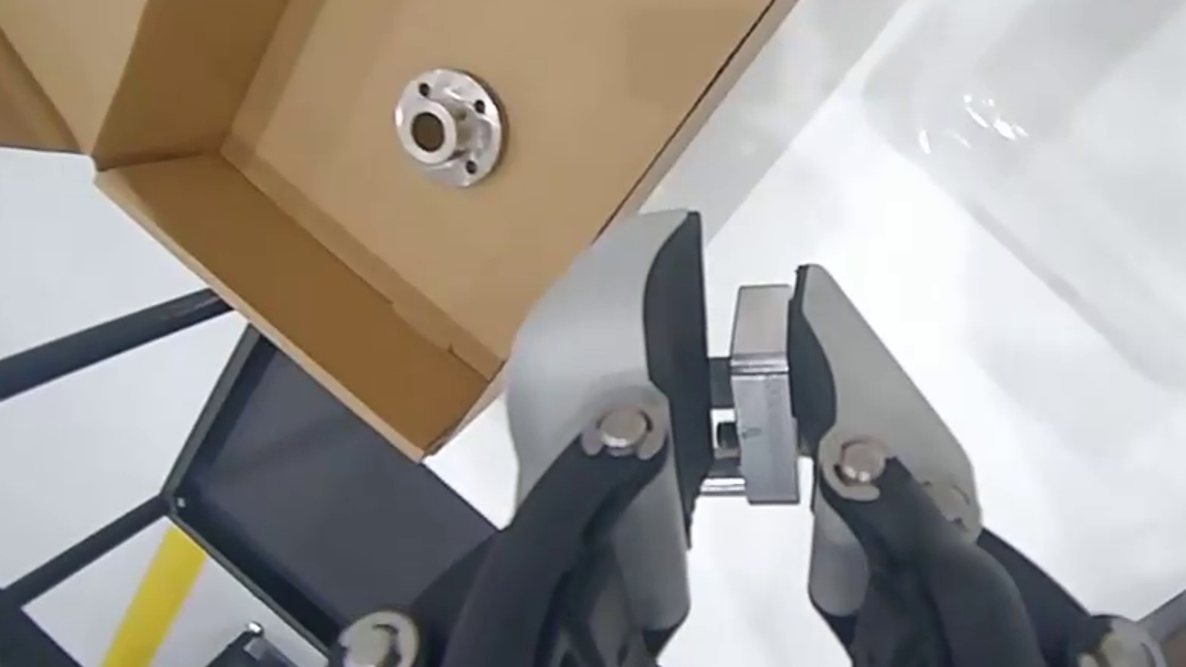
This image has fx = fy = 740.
Input: width of the round metal flange at pixel (447, 125)?
Output: Close to 0.059 m.
Input: What is the direct line distance between the small grey metal block at pixel (763, 394) and the round metal flange at pixel (447, 125)?
Output: roughly 0.278 m
Input: How far does the camera sit from the small grey metal block at pixel (763, 394)?
Output: 0.119 m, roughly.
